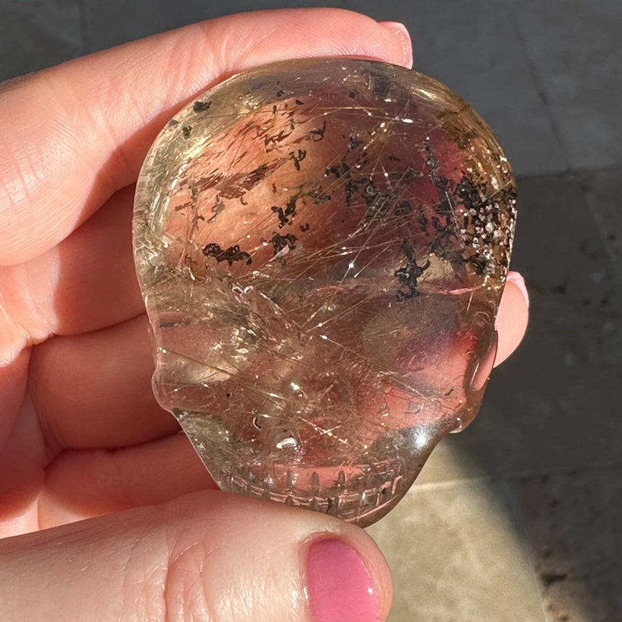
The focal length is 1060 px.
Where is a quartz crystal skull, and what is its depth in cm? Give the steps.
Location: (323, 276)
Edge pixels: (309, 508), (337, 59)
Apparent span = sqrt((337 - 309)^2 + (508 - 59)^2) = 450 px
True span: about 5.8 cm
Distance from the camera = focal length * true span / apparent span = 1060 * 5.8 / 450 = 13.7 cm
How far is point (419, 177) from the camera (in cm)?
13.7
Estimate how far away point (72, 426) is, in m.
0.17
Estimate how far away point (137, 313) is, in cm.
17.2
